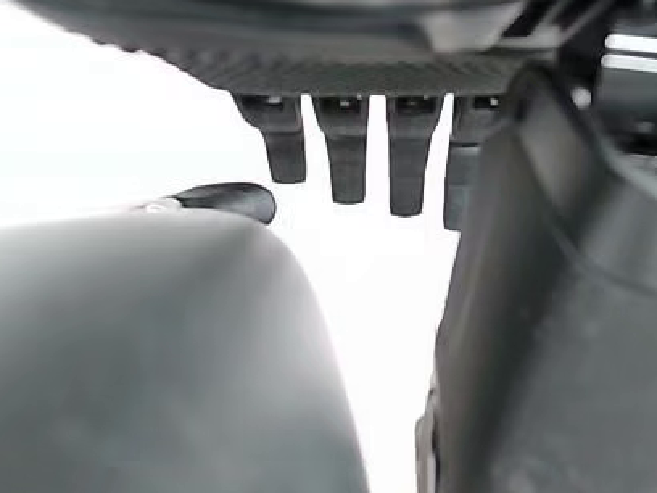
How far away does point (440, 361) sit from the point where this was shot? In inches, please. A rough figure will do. 3 inches
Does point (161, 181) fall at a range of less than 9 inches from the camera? no
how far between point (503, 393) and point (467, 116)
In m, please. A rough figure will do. 0.07 meters
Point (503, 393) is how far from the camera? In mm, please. 61 millimeters
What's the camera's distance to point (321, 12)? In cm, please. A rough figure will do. 5 centimeters
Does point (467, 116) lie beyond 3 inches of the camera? yes
